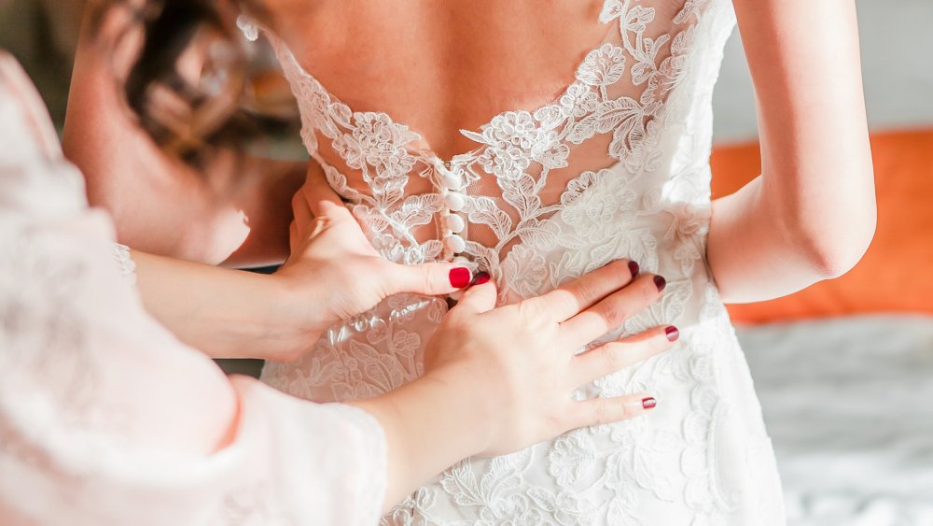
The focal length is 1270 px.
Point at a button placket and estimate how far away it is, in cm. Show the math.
Pixel: (452, 209)
Endpoints: (447, 163), (456, 255)
Apparent size = sqrt((456 - 447)^2 + (255 - 163)^2) = 92 px
Actual size ≈ 6.8 cm
Distance = focal length * actual size / apparent size = 1270 * 6.8 / 92 = 93.9 cm
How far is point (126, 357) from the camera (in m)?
0.584
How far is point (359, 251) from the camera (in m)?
0.964
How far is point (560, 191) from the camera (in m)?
0.923
